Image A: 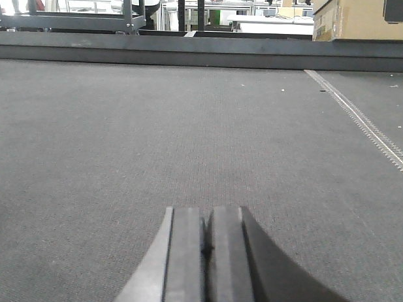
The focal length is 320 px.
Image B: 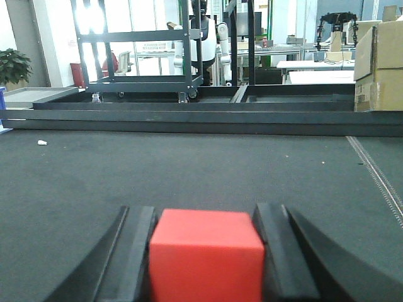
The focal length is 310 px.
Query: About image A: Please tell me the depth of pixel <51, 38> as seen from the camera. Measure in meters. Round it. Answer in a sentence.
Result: The depth is 0.90 meters.
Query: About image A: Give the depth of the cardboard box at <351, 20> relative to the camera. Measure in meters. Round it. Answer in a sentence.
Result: I'd estimate 0.82 meters.
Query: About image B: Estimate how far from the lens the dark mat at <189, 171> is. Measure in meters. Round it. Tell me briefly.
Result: About 0.80 meters from the camera.
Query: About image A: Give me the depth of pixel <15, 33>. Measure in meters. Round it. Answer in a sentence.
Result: It's 0.90 meters away.
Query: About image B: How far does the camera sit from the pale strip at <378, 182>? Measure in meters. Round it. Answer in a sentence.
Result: The pale strip at <378, 182> sits about 0.69 meters away.
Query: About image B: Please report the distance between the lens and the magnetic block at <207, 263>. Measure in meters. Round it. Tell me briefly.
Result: Estimated at 0.09 meters.
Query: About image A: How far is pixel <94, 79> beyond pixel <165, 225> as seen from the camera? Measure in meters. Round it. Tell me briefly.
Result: Roughly 0.67 meters.
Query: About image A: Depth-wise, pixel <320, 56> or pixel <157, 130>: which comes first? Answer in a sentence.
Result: Pixel <157, 130> is closer.
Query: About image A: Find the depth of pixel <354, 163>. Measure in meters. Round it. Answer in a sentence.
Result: I'd estimate 0.43 meters.
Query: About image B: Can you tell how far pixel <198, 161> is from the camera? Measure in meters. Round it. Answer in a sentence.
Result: I'd estimate 0.85 meters.
